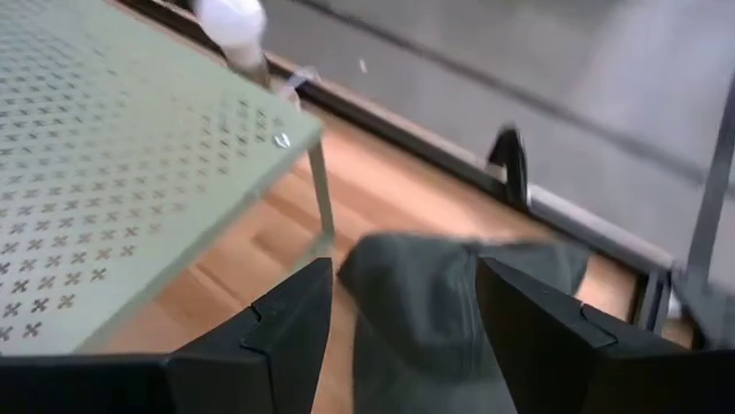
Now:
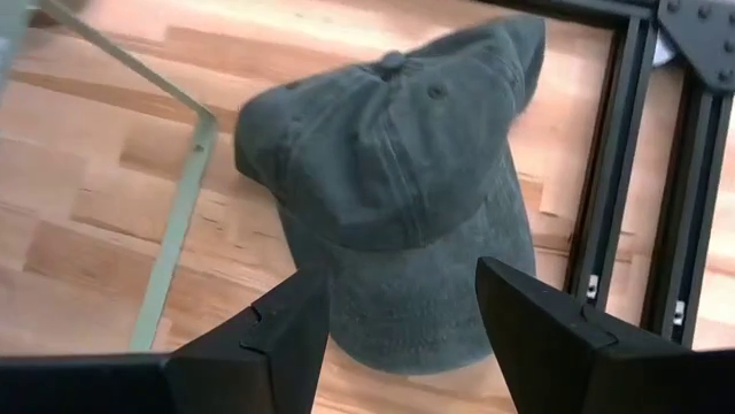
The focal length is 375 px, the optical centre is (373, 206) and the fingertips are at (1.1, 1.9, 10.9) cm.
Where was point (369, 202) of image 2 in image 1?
[442, 331]
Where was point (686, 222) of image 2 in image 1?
out of view
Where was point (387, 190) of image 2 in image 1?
[459, 326]
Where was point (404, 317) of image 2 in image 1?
out of view
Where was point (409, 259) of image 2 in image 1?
[456, 390]
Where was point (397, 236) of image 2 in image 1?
[454, 362]
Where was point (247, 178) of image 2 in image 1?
[341, 287]
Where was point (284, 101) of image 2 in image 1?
[395, 243]
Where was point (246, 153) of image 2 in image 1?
[358, 265]
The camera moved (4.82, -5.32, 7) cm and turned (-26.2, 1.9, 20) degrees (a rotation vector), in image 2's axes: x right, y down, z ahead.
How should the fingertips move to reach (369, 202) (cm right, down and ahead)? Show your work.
Match in image 1: (442, 331)
Lens distortion: small
Without the rotation = (442, 331) rotated by (26.2, -1.9, -20) degrees = (435, 130)
Shift in y = 130 - 202 = -72 px
Pixels from centre = 130 - 206 = -76 px
Depth = (focal length * move down - pixels from centre * move ahead) / shift = (375 * (-5.32) - (-76) * 7) / (-72) = (-1995 - (-532)) / (-72) = -1463 / (-72) = 20.3 cm
Right of the camera = (x - centre x) * depth / focal length = (369 - 373) * 20.3 / 375 = -0.2 cm
Down from the camera = (y - centre y) * depth / focal length = (202 - 206) * 20.3 / 375 = -0.2 cm
Offset = (right, down, depth) - fingertips = (-0.2, -0.2, 20.3) - (1.1, 1.9, 10.9) = (-1.3, -2.1, 9.4) cm
Between the fingers? no
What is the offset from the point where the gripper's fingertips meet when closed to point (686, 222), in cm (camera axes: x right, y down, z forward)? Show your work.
Match in image 1: out of view, so can't triangulate
Depth by eye ≈ 24.2 cm
Right of the camera ≈ 20.5 cm
Down from the camera ≈ 1.0 cm
Offset = (right, down, depth) - fingertips = (20.5, 1.0, 24.2) - (1.1, 1.9, 10.9) = (19.4, -0.9, 13.3) cm
Between the fingers? no
